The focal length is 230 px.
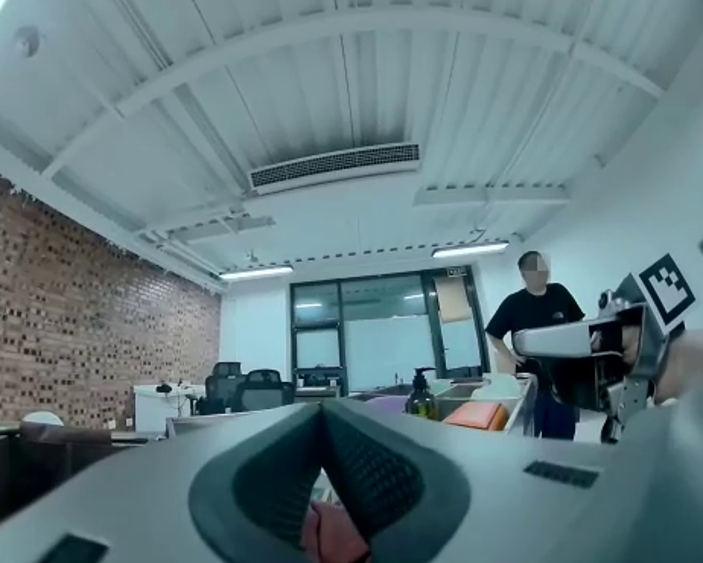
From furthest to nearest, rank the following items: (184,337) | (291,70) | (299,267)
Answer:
(299,267), (184,337), (291,70)

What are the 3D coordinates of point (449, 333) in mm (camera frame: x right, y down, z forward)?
(2248, 1185, 5079)

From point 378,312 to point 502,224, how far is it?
327.5cm

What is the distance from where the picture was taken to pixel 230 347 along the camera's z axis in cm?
511.2

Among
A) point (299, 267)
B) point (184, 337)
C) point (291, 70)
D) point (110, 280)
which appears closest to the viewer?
point (291, 70)

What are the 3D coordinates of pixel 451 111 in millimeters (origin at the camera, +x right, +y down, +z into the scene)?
(1135, -1865, 2166)

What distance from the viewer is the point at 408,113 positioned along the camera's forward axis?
2214 millimetres

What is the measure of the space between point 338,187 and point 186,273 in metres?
3.690

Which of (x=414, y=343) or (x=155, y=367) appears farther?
(x=414, y=343)

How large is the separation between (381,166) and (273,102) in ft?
4.278

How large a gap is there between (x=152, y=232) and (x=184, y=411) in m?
2.926

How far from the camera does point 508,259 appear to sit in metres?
4.973

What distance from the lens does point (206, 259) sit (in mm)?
4191

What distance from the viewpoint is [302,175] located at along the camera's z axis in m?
2.379

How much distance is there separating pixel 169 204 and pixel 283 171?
84.85 inches

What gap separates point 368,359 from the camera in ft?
16.764

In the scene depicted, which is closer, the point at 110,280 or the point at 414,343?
the point at 110,280

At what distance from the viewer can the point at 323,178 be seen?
7.952 ft

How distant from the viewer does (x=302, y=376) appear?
5.001 meters

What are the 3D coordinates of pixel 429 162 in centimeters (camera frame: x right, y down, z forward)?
(107.6, -160.3, 289.5)

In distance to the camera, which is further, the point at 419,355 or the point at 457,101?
the point at 419,355

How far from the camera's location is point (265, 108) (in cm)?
197.7

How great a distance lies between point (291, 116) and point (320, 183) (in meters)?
0.805
